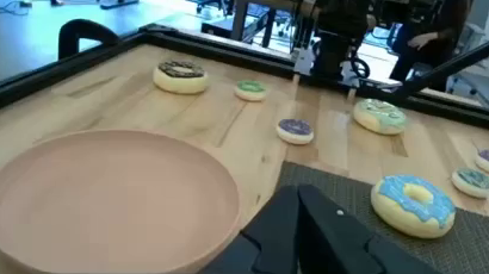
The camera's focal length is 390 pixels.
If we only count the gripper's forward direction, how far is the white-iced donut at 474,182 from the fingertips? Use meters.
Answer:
Looks like 0.331 m.
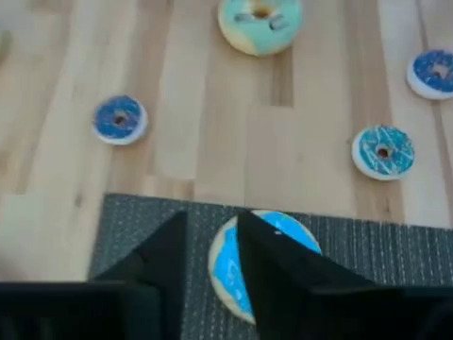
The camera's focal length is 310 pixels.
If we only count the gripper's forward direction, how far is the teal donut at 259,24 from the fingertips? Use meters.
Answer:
Looks like 0.226 m.
